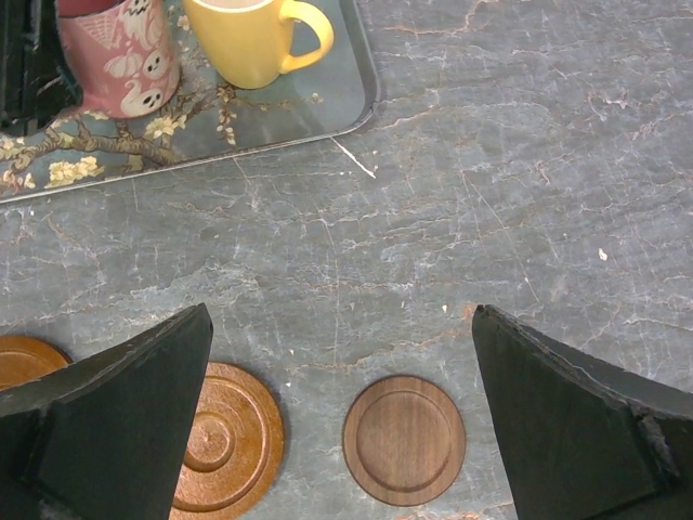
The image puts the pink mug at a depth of 0.288 m.
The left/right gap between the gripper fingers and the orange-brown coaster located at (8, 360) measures 0.238 m left.
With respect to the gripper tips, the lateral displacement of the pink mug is 0.141 m left.
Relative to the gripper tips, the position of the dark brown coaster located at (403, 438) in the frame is lower.
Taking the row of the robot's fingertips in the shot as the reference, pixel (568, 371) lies below it.
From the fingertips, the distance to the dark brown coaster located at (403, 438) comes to 0.222 m.
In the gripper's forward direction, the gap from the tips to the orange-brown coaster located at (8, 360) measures 0.072 m.
